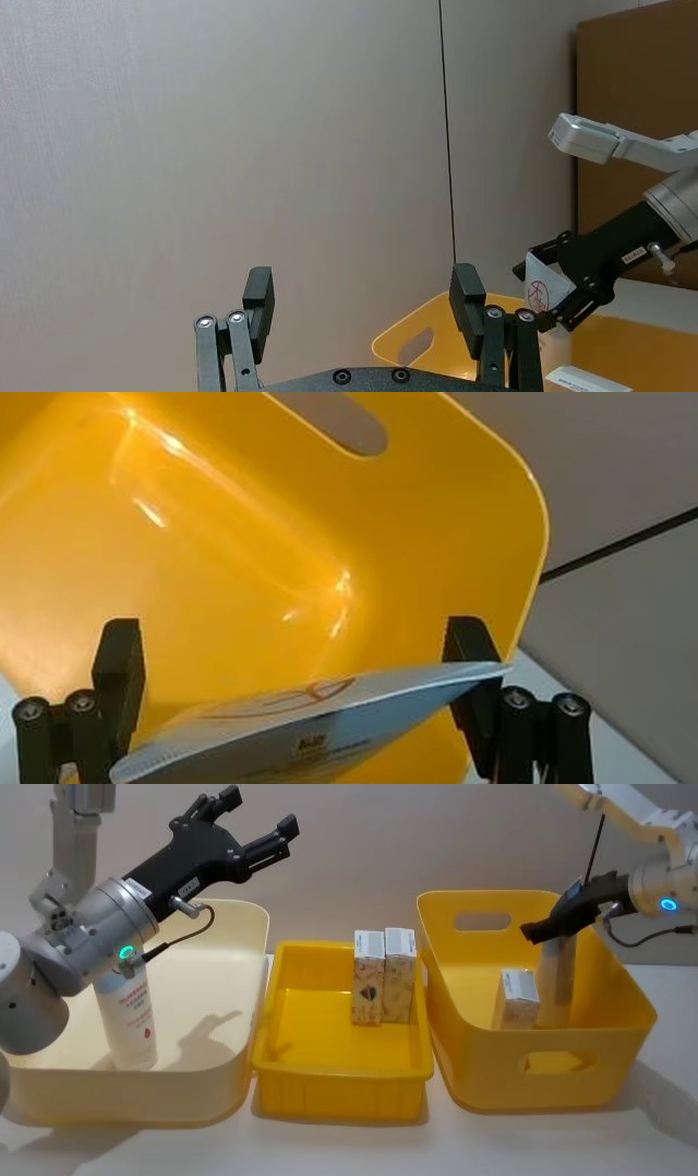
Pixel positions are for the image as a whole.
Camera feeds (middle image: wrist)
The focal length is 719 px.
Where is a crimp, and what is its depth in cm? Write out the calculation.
Position in the image: (301, 724)
Edge pixels: (111, 769), (467, 692)
Apparent span = sqrt((467 - 111)**2 + (769 - 692)**2) = 364 px
Actual span ~ 7.2 cm
Distance = focal length * actual span / apparent span = 719 * 7.2 / 364 = 14.2 cm
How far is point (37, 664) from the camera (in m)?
0.295
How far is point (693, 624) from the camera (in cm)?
28.8
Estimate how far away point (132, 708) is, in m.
0.156
